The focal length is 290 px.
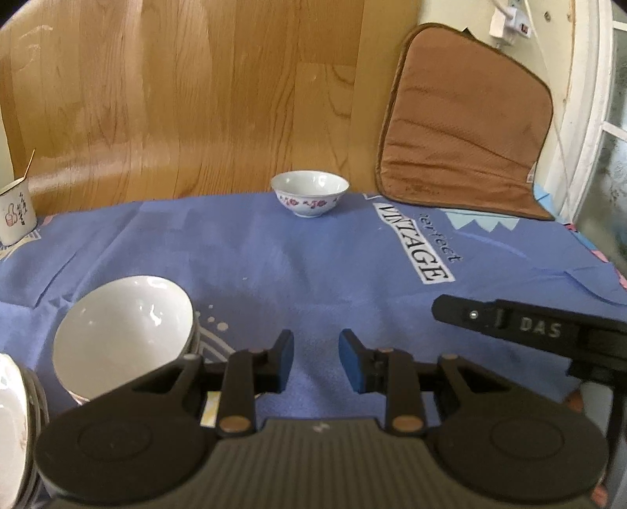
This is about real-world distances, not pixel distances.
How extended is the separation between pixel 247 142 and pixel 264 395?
369 millimetres

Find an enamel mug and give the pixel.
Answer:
(14, 210)

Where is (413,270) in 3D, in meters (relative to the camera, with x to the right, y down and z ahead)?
(0.084, 0.001, 0.257)

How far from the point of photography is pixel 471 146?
43.0 centimetres

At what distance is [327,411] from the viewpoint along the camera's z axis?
0.482 feet

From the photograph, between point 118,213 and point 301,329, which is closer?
point 301,329

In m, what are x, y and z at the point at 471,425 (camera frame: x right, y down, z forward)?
(0.035, 0.036, 0.054)

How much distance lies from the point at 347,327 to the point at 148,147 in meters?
0.405

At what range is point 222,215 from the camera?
32.5 centimetres

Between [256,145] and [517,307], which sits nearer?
[517,307]

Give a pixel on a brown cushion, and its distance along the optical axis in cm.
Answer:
[463, 125], 40.5 cm

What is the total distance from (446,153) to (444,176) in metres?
0.040

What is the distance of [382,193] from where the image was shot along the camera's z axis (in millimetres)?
417

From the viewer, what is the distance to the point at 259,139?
403 mm

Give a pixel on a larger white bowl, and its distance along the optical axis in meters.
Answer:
(122, 333), 0.150 meters

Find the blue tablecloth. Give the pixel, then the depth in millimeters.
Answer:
(298, 266), 250 millimeters

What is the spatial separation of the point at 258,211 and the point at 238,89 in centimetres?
19.5

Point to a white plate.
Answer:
(12, 427)

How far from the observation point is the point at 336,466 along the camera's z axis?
0.047 metres

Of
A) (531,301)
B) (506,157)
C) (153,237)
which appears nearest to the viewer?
(531,301)

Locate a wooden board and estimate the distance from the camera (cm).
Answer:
[188, 94], 33.7 cm

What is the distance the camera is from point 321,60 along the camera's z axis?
34.0 cm

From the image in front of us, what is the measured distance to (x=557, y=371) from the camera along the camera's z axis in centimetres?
16.1
